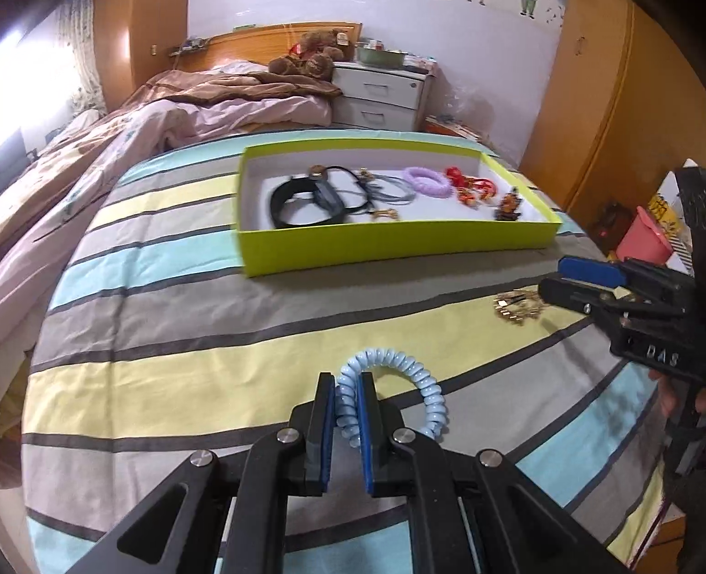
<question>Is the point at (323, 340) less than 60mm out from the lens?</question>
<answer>no</answer>
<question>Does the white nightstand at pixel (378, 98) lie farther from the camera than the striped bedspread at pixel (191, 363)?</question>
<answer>yes</answer>
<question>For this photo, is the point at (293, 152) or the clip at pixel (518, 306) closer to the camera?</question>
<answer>Looks like the clip at pixel (518, 306).</answer>
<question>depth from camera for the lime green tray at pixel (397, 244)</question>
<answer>Looks like 17.8cm.</answer>
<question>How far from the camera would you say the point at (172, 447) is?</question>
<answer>The point at (172, 447) sits about 9.3cm away.</answer>
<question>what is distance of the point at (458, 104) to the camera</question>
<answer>The depth is 121.5cm.</answer>
